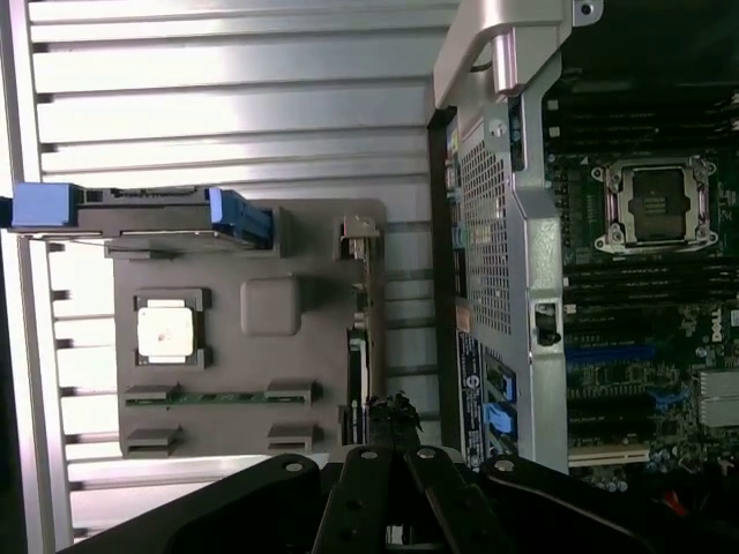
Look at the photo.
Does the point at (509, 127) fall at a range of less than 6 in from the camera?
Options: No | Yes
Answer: No
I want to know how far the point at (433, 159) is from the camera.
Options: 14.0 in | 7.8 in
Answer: 14.0 in
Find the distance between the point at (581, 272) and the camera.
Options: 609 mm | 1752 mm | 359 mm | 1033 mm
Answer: 359 mm
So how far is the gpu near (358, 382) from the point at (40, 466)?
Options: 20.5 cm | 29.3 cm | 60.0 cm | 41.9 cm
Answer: 29.3 cm
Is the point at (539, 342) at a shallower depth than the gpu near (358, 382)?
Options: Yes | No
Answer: Yes
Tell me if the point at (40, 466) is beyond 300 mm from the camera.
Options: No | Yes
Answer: Yes
